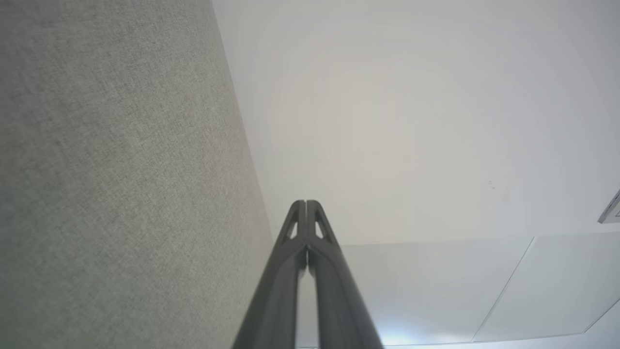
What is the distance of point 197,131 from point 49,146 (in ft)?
0.449

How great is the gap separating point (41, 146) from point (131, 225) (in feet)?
0.230

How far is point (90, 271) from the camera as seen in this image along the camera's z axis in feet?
0.432

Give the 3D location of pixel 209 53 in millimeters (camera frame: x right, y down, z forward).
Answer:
(-122, -141, 295)

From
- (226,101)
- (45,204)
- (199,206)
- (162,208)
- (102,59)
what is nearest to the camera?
(45,204)

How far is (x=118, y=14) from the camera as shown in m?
0.158

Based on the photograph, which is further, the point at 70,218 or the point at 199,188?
the point at 199,188

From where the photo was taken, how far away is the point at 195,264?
0.227 m

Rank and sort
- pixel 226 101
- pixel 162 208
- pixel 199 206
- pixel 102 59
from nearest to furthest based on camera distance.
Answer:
1. pixel 102 59
2. pixel 162 208
3. pixel 199 206
4. pixel 226 101

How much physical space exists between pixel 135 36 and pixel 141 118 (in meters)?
0.062

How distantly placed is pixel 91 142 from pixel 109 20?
0.084 meters

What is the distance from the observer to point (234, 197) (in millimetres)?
325

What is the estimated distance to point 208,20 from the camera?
302 millimetres

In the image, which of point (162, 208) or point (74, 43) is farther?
point (162, 208)

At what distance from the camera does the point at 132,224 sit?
0.160 meters

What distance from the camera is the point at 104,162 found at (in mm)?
143

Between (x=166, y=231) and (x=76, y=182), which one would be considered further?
(x=166, y=231)

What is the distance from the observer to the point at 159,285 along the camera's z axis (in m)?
0.181

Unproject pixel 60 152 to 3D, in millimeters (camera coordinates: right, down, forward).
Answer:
(-129, -7, 119)

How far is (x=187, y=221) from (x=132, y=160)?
78mm

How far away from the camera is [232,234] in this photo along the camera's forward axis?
12.15 inches

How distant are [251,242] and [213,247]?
11.7cm

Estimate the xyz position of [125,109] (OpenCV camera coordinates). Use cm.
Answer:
(-12.5, -3.9, 16.0)
